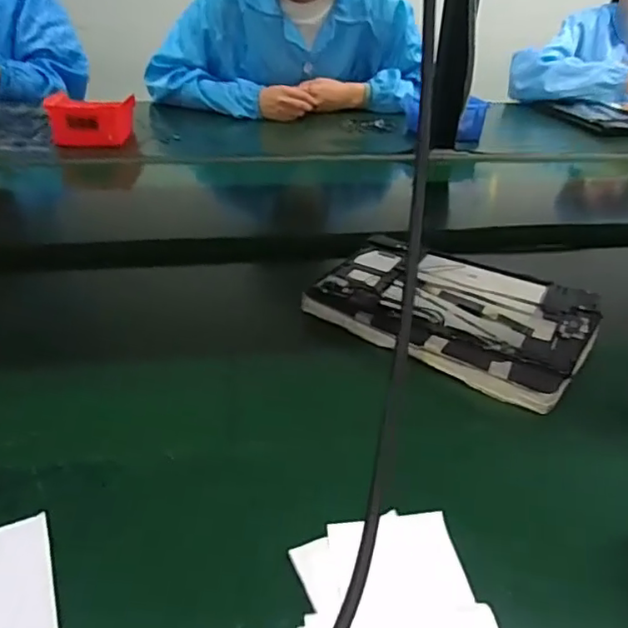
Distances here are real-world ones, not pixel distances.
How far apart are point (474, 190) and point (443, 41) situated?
6.435 ft

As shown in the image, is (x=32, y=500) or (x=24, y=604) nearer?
(x=24, y=604)

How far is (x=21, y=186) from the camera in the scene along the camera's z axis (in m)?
1.330

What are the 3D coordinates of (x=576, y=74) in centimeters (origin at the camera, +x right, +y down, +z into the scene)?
(55.3, -50.4, 122.7)

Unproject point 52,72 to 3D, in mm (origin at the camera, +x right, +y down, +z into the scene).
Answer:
(-548, -504, 1218)

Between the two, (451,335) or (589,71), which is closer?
(451,335)

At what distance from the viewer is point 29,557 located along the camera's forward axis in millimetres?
324

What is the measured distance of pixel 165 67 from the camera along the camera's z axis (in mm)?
1150

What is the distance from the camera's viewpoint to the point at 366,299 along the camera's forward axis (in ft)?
1.807

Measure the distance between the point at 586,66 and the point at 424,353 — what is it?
101.9 cm

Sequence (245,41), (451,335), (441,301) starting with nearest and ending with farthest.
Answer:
1. (451,335)
2. (441,301)
3. (245,41)

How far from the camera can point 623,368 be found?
534 mm

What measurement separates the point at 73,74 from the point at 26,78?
10.1cm

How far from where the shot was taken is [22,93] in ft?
3.897

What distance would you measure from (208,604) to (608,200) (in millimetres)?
1533

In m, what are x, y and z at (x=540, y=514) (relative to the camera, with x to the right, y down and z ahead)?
(0.144, 0.127, 0.371)

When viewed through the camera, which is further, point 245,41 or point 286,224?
point 286,224

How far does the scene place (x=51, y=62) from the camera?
1213 millimetres

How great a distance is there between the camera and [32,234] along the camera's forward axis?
1.455 m

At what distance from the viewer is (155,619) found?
0.977 ft

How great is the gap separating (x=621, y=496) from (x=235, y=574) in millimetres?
251

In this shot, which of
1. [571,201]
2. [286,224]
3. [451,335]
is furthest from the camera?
[571,201]

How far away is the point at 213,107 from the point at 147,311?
47.7cm
